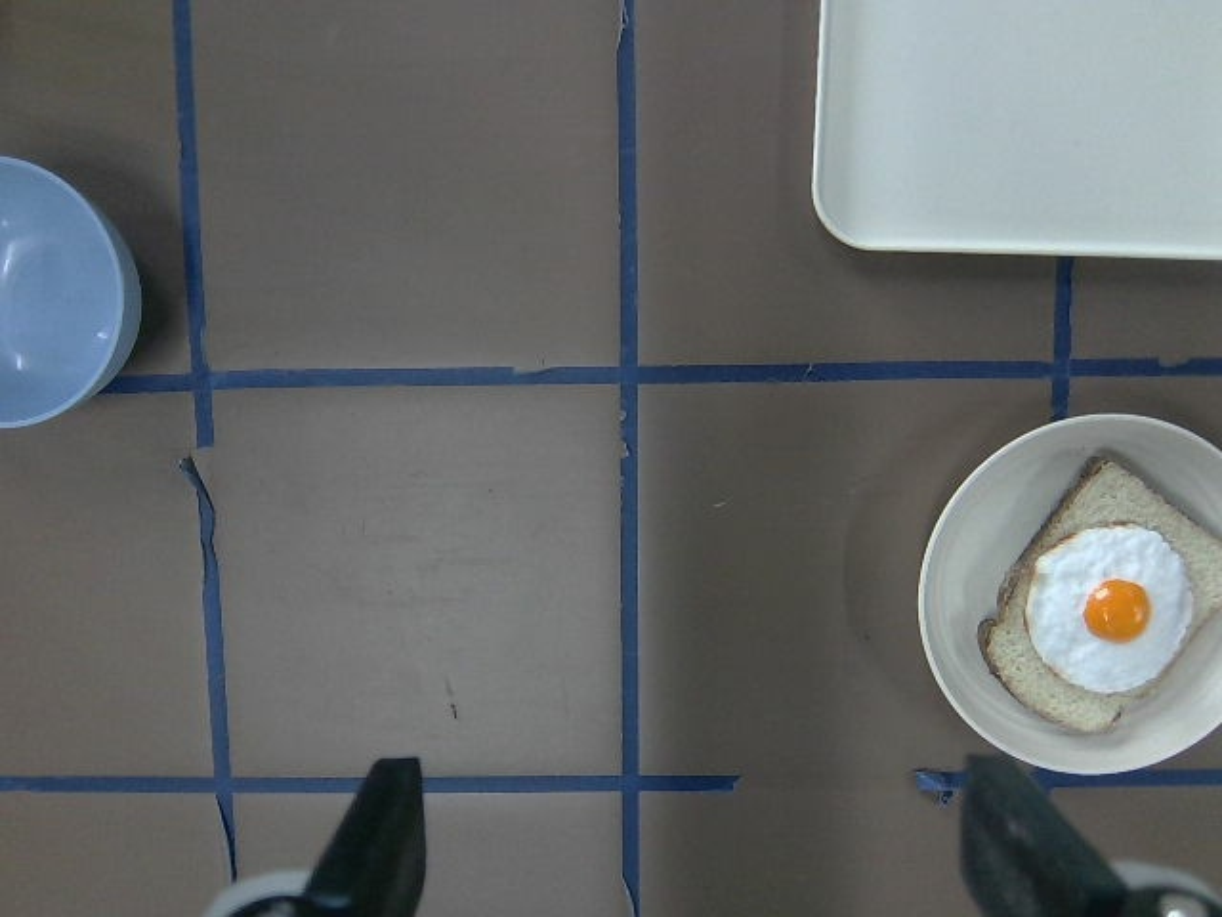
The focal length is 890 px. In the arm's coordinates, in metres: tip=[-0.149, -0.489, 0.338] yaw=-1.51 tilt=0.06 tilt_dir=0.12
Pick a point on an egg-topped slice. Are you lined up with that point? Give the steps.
Egg-topped slice: pixel (1110, 600)
Going straight down, the gripper lands at: (645, 529)
Error right in the picture ≈ 0.245 m
Error up in the picture ≈ -0.039 m
Picture right, in the arm's axes = (cos(yaw), sin(yaw)) = (cos(-1.51), sin(-1.51)) = (0.061, -0.998)
Picture up, in the arm's axes = (-sin(yaw), cos(yaw)) = (0.998, 0.061)
Move = error right × picture right + error up × picture up = 0.245 × (0.061, -0.998) + (-0.039) × (0.998, 0.061) = (-0.024, -0.247) m
Target = tip + move = (-0.149, -0.489) + (-0.024, -0.247) = (-0.173, -0.736) m
Length of the move = √((-0.024)² + (-0.247)²) = 0.248 m
Lined up (within 0.02 m)? 0.248 ≥ 0.02, so no
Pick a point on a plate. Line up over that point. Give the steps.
Plate: pixel (999, 507)
Going straight down, the gripper lands at: (645, 529)
Error right in the picture ≈ 0.197 m
Error up in the picture ≈ 0.009 m
Picture right, in the arm's axes = (cos(yaw), sin(yaw)) = (cos(-1.51), sin(-1.51)) = (0.061, -0.998)
Picture up, in the arm's axes = (-sin(yaw), cos(yaw)) = (0.998, 0.061)
Move = error right × picture right + error up × picture up = 0.197 × (0.061, -0.998) + 0.009 × (0.998, 0.061) = (0.021, -0.196) m
Target = tip + move = (-0.149, -0.489) + (0.021, -0.196) = (-0.128, -0.685) m
Length of the move = √(0.021² + (-0.196)²) = 0.197 m
Lined up to begin with (within 0.02 m)? 0.197 ≥ 0.02, so no
